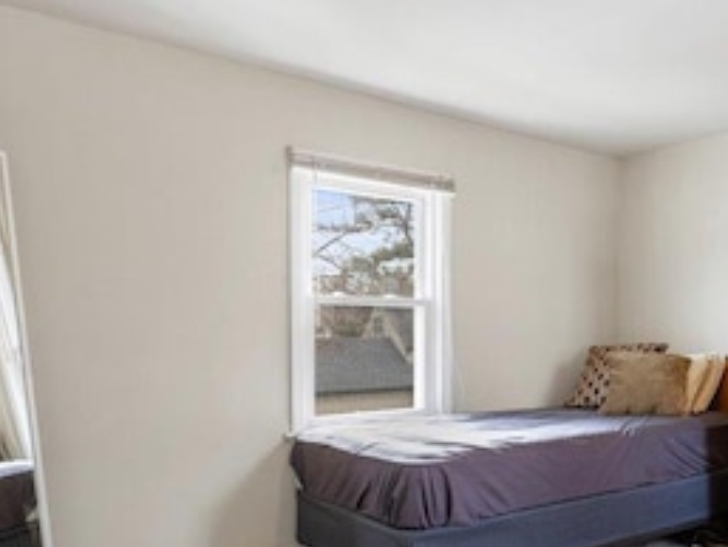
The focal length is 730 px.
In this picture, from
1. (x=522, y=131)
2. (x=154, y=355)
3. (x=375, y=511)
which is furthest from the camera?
(x=522, y=131)

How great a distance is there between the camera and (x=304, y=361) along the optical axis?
3.55m

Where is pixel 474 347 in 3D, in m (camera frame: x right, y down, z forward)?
(0.64, 0.42, 4.04)

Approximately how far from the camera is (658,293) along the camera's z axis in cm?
427

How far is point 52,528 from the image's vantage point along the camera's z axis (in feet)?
10.1

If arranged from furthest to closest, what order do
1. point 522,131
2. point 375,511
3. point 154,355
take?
point 522,131, point 154,355, point 375,511

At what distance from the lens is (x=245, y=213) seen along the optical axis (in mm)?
3493

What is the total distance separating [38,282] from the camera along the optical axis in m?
3.13

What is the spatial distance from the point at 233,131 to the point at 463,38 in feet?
3.63

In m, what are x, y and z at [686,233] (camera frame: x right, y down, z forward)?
(1.96, -0.25, 4.12)

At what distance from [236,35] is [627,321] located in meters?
2.81

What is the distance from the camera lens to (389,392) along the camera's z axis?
3.90 meters

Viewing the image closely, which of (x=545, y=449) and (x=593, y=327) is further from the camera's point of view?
(x=593, y=327)

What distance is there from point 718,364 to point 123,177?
2.92 metres

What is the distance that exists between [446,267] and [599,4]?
173 centimetres

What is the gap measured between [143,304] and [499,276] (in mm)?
1838

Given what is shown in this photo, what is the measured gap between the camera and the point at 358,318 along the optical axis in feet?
12.6

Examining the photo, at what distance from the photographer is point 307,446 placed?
331 centimetres

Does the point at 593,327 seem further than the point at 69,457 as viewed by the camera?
Yes

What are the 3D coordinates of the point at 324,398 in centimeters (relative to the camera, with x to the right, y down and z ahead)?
(-15, 62, 371)

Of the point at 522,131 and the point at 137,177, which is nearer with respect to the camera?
the point at 137,177

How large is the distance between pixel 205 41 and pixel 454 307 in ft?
5.58

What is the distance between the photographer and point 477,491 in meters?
2.64
